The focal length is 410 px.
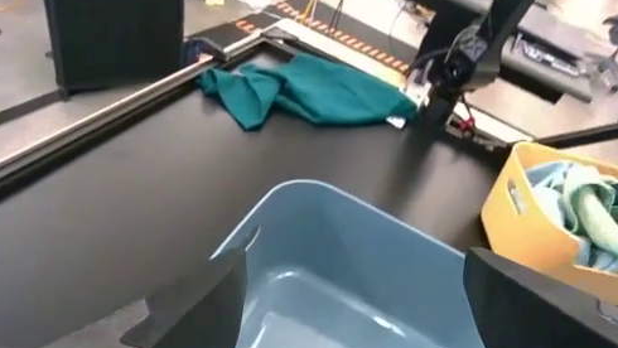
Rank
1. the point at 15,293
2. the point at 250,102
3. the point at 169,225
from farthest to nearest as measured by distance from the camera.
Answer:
1. the point at 250,102
2. the point at 169,225
3. the point at 15,293

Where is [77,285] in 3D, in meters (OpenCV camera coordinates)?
(-0.221, 0.107, 0.389)

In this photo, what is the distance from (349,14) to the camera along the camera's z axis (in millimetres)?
3350

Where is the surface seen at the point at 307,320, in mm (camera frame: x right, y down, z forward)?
(-2, 151, 413)

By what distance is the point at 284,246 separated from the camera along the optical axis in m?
0.421

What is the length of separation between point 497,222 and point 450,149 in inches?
8.28

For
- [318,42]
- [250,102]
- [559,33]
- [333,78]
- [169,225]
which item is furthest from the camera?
[559,33]

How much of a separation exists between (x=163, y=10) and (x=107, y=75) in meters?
0.378

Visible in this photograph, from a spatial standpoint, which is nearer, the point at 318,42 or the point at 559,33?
the point at 318,42

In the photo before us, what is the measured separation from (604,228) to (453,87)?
340mm

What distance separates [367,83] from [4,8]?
240.1cm

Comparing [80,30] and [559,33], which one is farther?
[80,30]

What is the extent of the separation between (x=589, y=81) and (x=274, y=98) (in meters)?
0.900

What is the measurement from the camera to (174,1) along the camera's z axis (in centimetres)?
182.9

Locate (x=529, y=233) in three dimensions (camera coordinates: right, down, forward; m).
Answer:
(0.272, 0.074, 0.492)

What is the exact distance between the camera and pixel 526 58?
1.058 metres

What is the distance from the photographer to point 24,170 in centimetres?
46.3

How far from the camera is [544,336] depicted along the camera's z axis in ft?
0.235

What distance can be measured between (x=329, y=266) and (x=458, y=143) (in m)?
0.446

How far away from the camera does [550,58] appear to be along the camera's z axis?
1.104 metres

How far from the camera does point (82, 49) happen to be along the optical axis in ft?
5.668

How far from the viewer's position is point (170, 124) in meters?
0.594

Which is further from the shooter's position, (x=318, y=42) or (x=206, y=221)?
(x=318, y=42)
